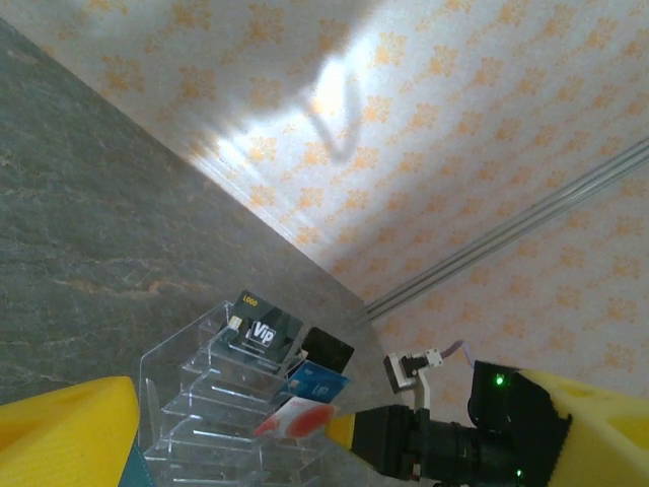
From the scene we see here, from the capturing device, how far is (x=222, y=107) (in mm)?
585

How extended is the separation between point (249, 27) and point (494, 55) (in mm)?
394

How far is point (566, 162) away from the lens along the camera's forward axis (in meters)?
0.858

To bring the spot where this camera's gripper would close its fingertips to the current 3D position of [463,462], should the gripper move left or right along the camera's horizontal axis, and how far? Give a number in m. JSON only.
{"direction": "right", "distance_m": 0.135}

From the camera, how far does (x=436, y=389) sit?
88.7cm

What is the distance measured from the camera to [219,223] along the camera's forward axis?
59.5cm

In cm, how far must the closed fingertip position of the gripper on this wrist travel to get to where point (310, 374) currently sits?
30.2

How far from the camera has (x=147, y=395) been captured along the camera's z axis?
0.318 metres

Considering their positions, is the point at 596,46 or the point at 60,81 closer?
the point at 60,81

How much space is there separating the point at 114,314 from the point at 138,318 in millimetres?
24

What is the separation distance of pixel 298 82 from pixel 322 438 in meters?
0.495

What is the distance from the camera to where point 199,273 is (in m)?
0.477

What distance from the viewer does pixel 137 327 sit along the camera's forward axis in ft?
1.148

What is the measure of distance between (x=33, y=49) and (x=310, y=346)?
45.6 cm

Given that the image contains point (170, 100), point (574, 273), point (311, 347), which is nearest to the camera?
point (311, 347)

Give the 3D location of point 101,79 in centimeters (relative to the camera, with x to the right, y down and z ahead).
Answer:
(-28.3, -21.4, 51.4)

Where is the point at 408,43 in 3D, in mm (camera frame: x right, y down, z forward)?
(132, -300, 591)

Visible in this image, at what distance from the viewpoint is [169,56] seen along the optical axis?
51.9 cm

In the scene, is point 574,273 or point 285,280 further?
point 574,273

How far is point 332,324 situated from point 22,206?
1.781 ft

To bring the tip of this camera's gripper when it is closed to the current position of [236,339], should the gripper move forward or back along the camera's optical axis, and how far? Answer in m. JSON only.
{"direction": "forward", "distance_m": 0.227}

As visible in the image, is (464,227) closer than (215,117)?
No

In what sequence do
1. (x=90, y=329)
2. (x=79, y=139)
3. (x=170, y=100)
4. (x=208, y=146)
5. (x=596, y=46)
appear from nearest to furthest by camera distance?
(x=90, y=329)
(x=79, y=139)
(x=170, y=100)
(x=208, y=146)
(x=596, y=46)

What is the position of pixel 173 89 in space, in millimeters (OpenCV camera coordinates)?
(-201, -214, 549)

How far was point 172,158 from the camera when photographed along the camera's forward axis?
0.587 metres

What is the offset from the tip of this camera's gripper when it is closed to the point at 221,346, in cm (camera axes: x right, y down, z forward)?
(-7.7, 4.5, 21.7)

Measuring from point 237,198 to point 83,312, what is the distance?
41.9cm
